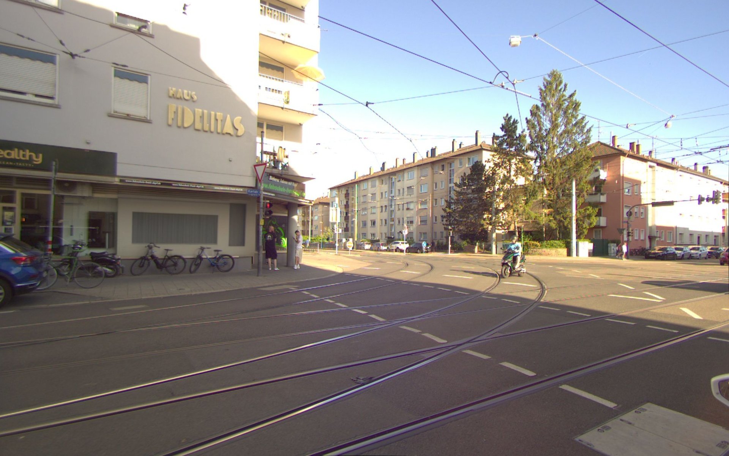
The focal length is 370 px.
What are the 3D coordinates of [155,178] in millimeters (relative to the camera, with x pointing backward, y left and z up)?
(-12627, 7168, 1690)

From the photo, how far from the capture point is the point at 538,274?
48.2ft

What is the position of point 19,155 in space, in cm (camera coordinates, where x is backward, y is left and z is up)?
(-1076, 1000, 206)

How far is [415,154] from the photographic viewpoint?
246 feet

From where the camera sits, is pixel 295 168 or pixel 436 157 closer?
pixel 295 168

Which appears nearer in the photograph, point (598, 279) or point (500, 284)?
point (500, 284)

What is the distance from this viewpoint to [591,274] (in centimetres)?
1496

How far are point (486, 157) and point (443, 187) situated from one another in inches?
642

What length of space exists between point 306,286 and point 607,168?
48.6m

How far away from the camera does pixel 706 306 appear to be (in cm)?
824

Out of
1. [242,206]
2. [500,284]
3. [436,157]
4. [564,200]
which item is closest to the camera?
[500,284]

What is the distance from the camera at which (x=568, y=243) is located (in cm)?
4086

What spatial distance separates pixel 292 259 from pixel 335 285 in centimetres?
880

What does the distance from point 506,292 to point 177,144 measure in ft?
37.9

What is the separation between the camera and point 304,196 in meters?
18.1

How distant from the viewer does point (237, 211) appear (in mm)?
15480

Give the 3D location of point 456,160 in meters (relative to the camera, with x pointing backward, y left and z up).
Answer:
(-59.34, -14.15, 10.65)

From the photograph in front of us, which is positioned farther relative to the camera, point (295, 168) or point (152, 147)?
point (295, 168)

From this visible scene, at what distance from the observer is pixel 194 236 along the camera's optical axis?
1468cm

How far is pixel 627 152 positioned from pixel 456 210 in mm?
23049

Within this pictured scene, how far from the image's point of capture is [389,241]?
59.4m

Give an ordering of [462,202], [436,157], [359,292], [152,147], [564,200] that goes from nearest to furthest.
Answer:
[359,292] → [152,147] → [564,200] → [462,202] → [436,157]

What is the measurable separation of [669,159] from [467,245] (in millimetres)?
40414
